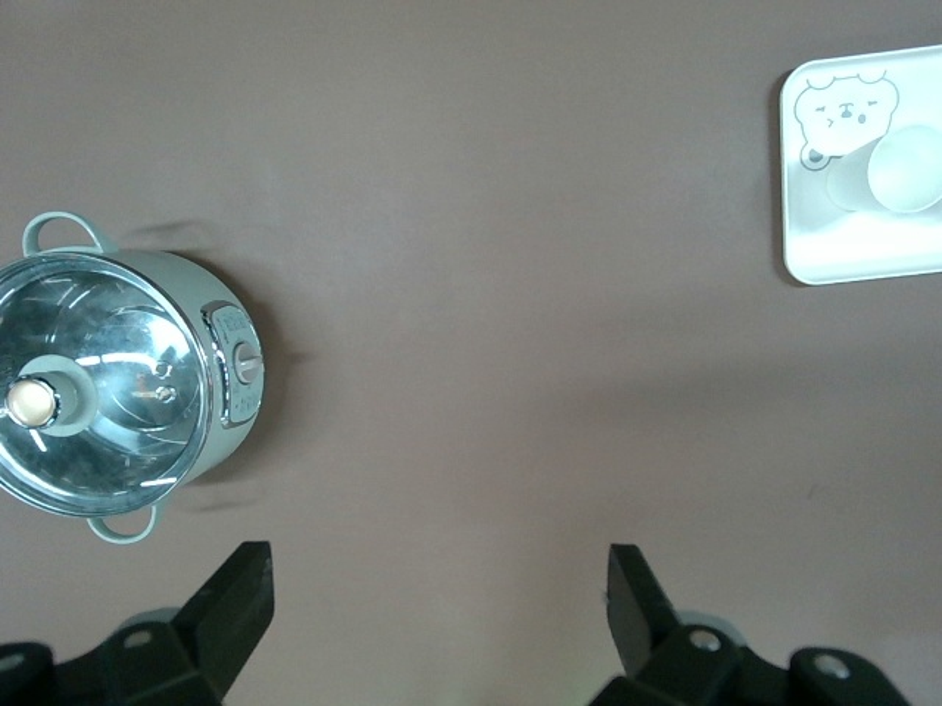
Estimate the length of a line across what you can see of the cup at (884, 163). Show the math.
Real size ≈ 6.7 cm
Endpoints: (884, 137), (884, 209)
Size in the image = 209 − 137 = 72 px
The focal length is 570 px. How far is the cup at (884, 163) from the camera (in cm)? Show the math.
Distance from the camera = focal length × real size / size in the image = 570 × 6.7 / 72 = 53.0 cm
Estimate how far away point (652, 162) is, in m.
0.589
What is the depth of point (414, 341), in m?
0.625
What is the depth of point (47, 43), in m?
0.590
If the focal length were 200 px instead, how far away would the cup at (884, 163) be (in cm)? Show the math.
Distance from the camera = focal length × real size / size in the image = 200 × 6.7 / 72 = 18.6 cm
